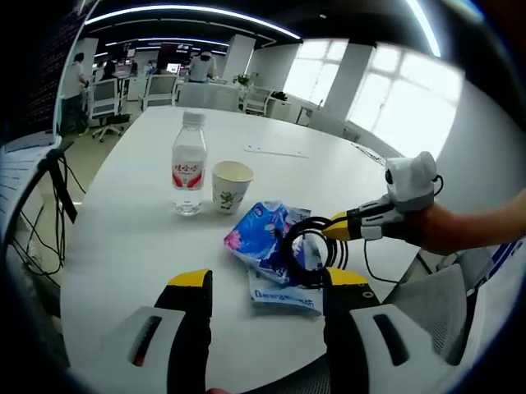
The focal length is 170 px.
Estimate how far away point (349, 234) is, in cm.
22.5
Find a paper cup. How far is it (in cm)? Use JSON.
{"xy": [228, 190], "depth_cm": 27.8}
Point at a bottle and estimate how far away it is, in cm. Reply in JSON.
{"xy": [189, 151], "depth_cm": 21.2}
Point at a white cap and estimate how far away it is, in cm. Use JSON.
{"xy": [191, 118], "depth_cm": 19.3}
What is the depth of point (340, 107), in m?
2.73
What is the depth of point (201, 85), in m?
0.93
